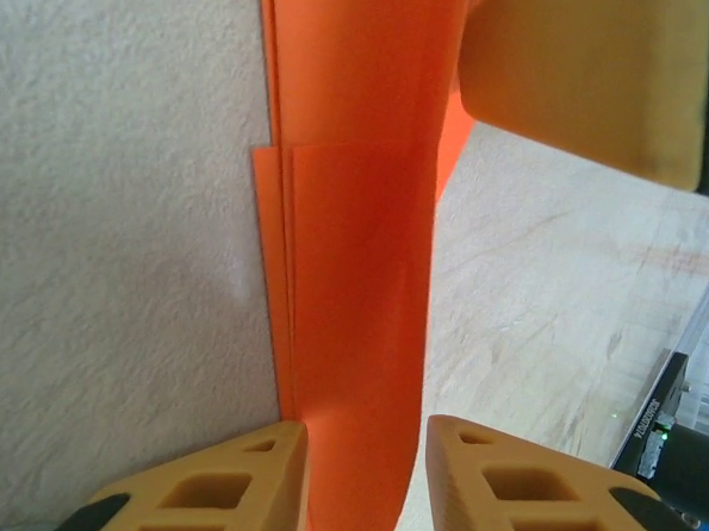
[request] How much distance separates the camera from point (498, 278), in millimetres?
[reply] That's 145mm.
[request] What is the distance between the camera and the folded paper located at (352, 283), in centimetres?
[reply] It's 9.2cm away.
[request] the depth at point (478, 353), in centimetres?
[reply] I'd estimate 14.7cm.
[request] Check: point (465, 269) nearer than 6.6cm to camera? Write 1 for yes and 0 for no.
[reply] 0
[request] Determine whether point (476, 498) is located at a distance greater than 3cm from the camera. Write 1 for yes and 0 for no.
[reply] 1
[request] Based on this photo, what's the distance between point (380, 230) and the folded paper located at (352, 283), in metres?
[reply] Looks like 0.012m.
